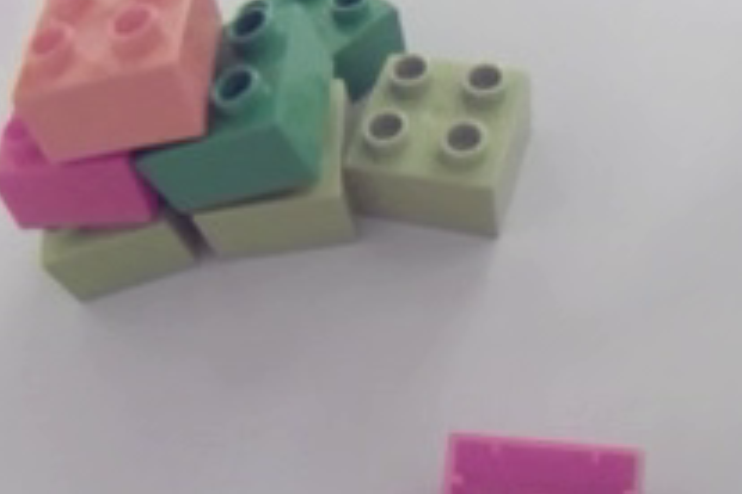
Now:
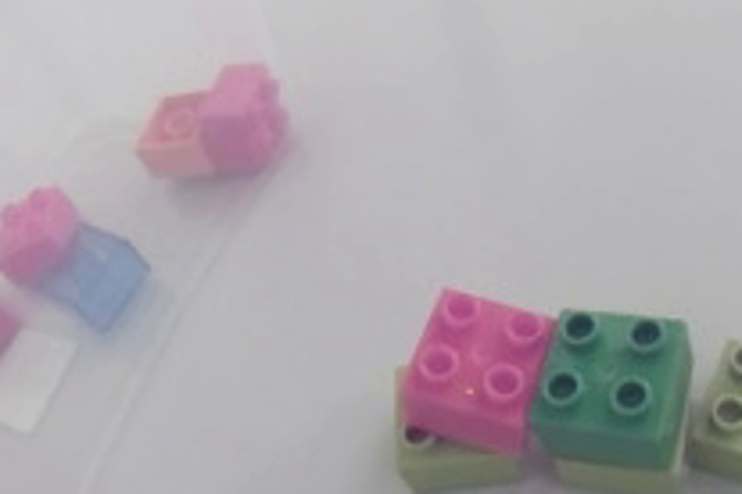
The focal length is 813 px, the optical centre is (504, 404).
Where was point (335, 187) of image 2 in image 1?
[25, 3]
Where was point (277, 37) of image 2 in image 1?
out of view
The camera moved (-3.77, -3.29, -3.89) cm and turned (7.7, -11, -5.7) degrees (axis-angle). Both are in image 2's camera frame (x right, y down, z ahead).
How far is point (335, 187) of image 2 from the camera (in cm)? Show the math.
Same point in image 1: (25, 3)
Lens distortion: too large to triangulate
Depth ~ 29.0 cm
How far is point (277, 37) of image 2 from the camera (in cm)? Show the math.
Same point in image 1: out of view, so can't triangulate
Depth ~ 35.1 cm
